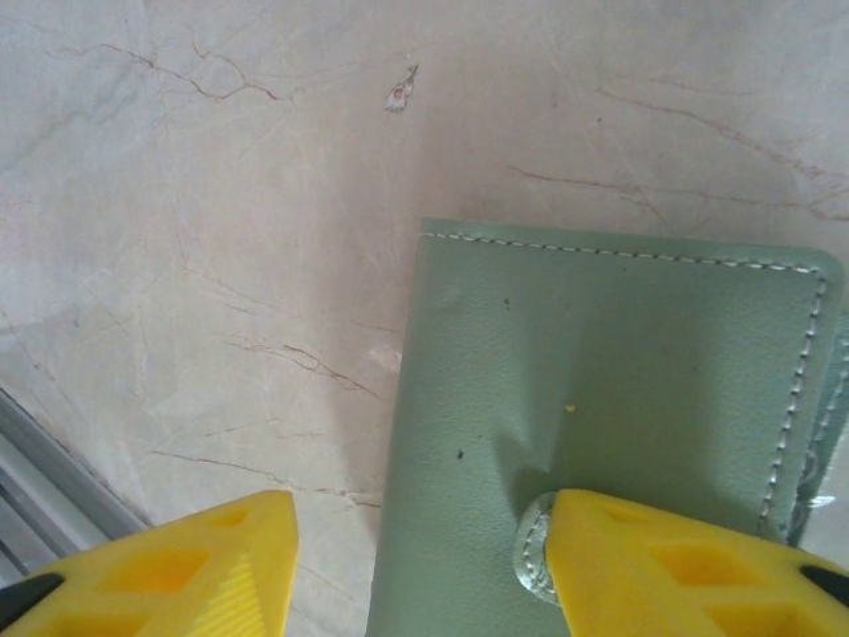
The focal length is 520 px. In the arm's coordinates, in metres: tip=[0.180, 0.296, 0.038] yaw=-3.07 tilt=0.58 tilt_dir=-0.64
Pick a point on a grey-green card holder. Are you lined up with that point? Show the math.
Grey-green card holder: at (610, 385)
Going straight down, the gripper lands at: (447, 497)
Error right in the image ~ 0.030 m
Error up in the image ~ 0.025 m
Image right, in the arm's axes = (cos(yaw), sin(yaw)) = (cos(-3.07), sin(-3.07)) = (-0.997, -0.072)
Image up, in the arm's axes = (-sin(yaw), cos(yaw)) = (0.072, -0.997)
Move = error right * image right + error up * image up = 0.030 * (-0.997, -0.072) + 0.025 * (0.072, -0.997) = (-0.028, -0.027) m
Target = tip + move = (0.180, 0.296) + (-0.028, -0.027) = (0.152, 0.269) m
Distance to move = sqrt((-0.028)**2 + (-0.027)**2) = 0.039 m
Lined up (within 0.02 m)? 0.039 >= 0.02, so no
